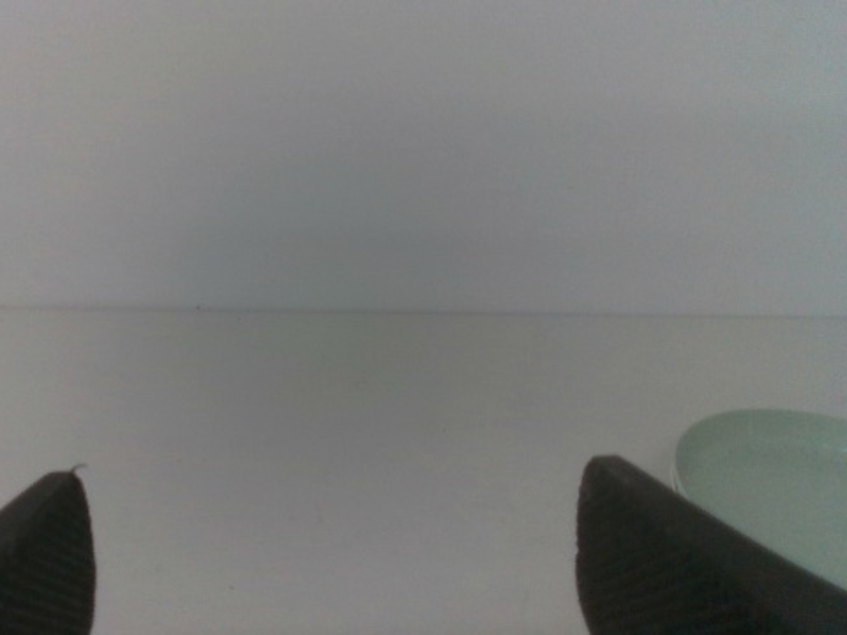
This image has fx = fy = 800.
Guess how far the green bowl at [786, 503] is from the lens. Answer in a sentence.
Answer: The distance from the camera to the green bowl at [786, 503] is 0.432 m.
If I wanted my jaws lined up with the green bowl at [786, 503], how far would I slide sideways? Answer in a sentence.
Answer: The left/right displacement of the green bowl at [786, 503] relative to the tool tip is 0.253 m right.
